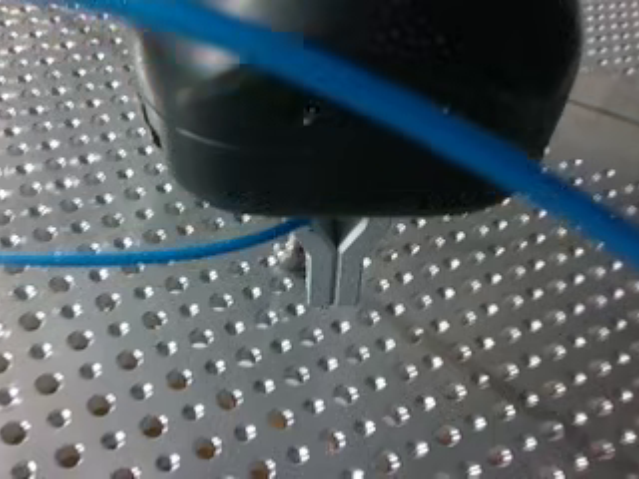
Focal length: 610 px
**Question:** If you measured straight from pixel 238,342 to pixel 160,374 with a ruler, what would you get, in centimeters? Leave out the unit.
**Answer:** 3.3

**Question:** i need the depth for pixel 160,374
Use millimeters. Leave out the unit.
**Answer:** 222

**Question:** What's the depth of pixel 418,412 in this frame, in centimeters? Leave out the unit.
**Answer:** 23.3

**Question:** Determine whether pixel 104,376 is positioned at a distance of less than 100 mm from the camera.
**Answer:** no

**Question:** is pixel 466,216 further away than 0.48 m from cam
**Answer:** no

